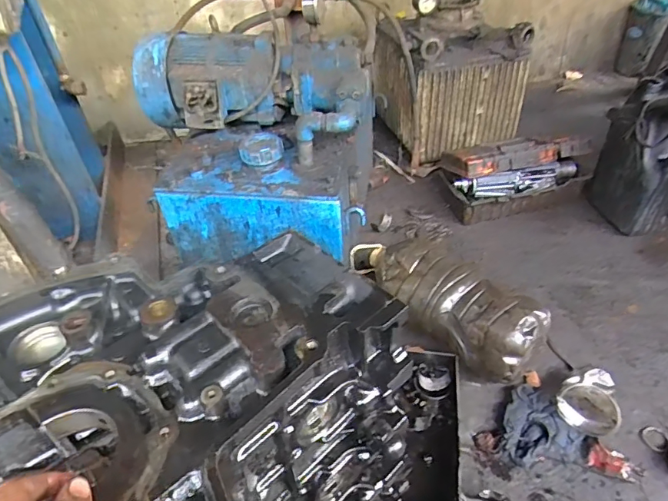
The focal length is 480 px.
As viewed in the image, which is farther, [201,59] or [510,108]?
[510,108]

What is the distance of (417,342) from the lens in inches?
36.66

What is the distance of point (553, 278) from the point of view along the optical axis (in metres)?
1.086

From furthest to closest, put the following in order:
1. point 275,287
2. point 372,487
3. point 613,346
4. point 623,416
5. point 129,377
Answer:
1. point 613,346
2. point 623,416
3. point 372,487
4. point 275,287
5. point 129,377

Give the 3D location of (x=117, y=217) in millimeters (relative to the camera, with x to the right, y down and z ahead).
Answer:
(-580, -88, 1333)

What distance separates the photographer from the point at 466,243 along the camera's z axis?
122.2 cm

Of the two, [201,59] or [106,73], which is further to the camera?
[106,73]

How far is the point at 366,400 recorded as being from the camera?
0.425 metres

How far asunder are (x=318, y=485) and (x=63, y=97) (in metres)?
1.093

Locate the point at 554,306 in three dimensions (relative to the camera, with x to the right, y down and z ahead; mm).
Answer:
(489, 123, 1021)

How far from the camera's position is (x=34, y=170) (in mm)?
1148

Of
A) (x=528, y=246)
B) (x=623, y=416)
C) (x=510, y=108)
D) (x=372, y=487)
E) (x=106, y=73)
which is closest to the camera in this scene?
(x=372, y=487)

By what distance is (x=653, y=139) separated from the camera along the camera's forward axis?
1096 millimetres

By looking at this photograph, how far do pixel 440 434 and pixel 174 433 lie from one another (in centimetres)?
57.4

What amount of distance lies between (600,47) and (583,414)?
5.893ft

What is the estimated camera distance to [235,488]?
36.1 centimetres

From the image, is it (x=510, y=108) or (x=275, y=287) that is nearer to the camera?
(x=275, y=287)

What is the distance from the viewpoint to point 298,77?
0.954m

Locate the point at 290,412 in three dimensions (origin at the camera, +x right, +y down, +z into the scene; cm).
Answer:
(-3.5, 13.0, 38.7)

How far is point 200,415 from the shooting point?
35.7cm

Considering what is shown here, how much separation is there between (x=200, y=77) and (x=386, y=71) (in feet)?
2.441

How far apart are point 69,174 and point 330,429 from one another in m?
0.974

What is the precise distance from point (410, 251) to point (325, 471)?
1.758 ft
